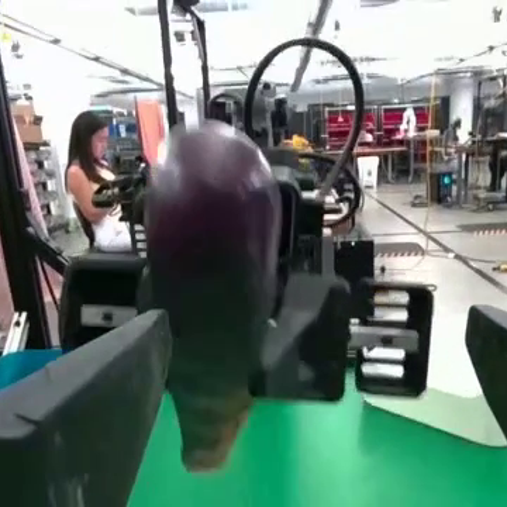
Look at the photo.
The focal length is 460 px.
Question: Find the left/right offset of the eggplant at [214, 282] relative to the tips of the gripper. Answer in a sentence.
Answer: The left-right offset of the eggplant at [214, 282] with respect to the end effector is 2.7 centimeters left.

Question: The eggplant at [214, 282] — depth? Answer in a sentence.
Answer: From where the picture was taken, the eggplant at [214, 282] is about 13.7 centimeters away.

